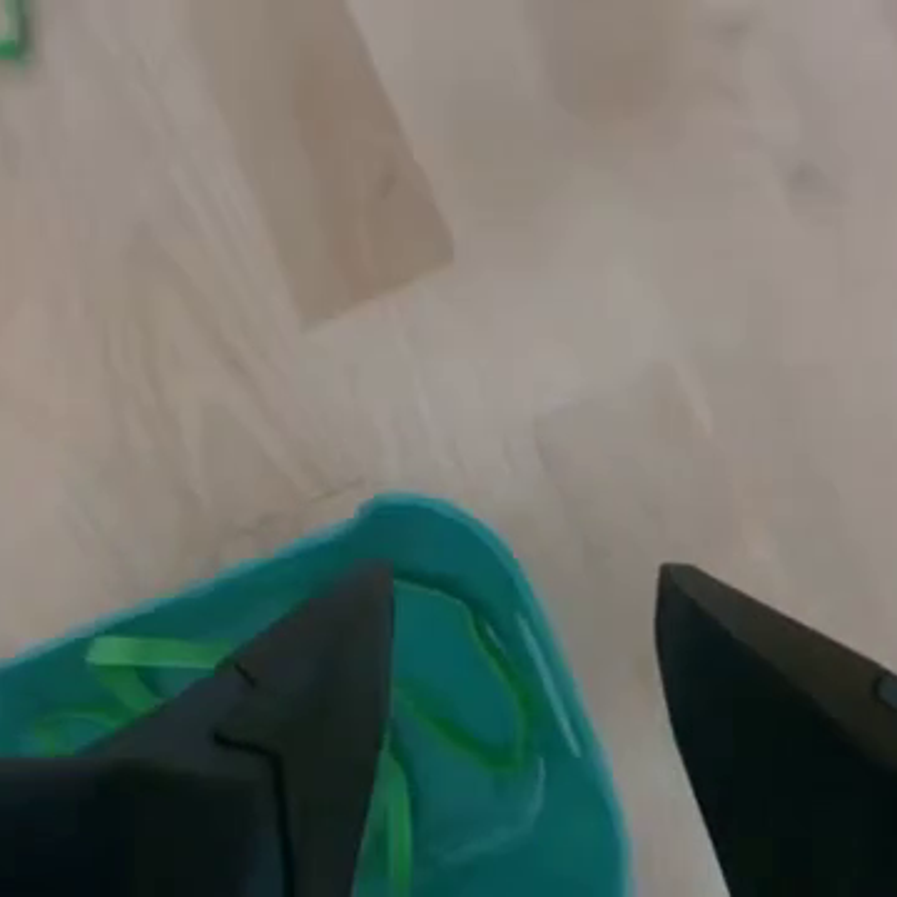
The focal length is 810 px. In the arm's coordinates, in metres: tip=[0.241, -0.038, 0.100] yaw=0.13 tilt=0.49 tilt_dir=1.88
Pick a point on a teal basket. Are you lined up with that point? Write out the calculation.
Teal basket: pixel (517, 833)
Going straight down, the gripper lands at: (538, 572)
Error right in the picture: about -0.006 m
Error up in the picture: about -0.067 m
Picture right, in the arm's axes = (cos(yaw), sin(yaw)) = (cos(0.13), sin(0.13)) = (0.992, 0.130)
Picture up, in the arm's axes = (-sin(yaw), cos(yaw)) = (-0.130, 0.992)
Move = error right * picture right + error up * picture up = -0.006 * (0.992, 0.130) + (-0.067) * (-0.130, 0.992) = (0.003, -0.067) m
Target = tip + move = (0.241, -0.038) + (0.003, -0.067) = (0.244, -0.105) m
Length of the move = sqrt(0.003^2 + (-0.067)^2) = 0.067 m
Lined up (within 0.02 m)? 0.067 >= 0.02, so no
